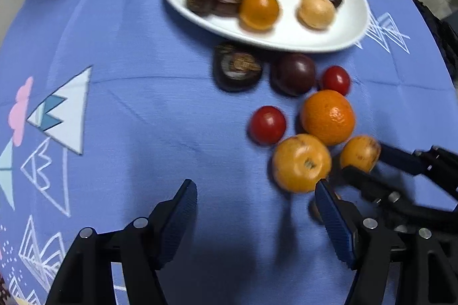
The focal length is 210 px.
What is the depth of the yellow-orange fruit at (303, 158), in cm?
15.2
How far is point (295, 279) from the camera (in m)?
0.15
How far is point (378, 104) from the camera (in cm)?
21.1
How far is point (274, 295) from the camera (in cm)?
14.0
